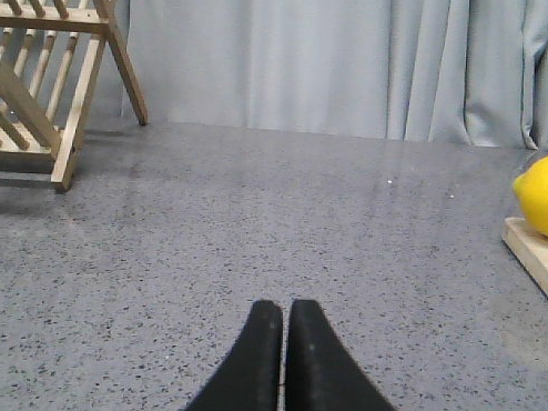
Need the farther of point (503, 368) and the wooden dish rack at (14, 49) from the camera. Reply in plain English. That's the wooden dish rack at (14, 49).
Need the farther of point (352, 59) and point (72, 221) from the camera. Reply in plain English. That's point (352, 59).
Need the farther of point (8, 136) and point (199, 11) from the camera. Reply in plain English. That's point (199, 11).
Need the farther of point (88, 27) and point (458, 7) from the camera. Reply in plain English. That's point (458, 7).
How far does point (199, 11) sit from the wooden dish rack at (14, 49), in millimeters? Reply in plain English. Looks like 245 millimeters.
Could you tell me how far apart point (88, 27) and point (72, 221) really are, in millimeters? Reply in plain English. About 223 millimeters apart.
